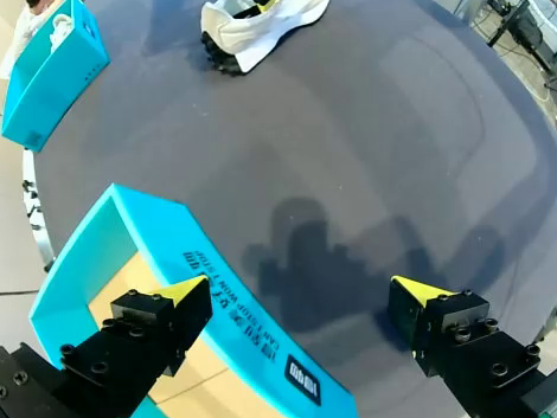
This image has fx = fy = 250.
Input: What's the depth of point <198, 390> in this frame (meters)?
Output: 0.296 m
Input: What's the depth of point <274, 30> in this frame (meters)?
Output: 0.306 m
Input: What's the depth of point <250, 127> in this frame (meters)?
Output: 0.331 m
